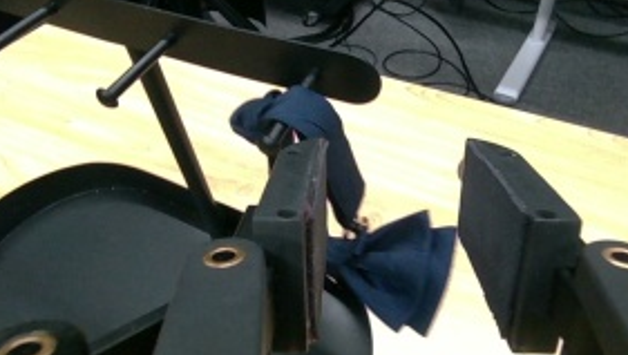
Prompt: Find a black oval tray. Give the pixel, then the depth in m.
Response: (25, 275), 0.354 m

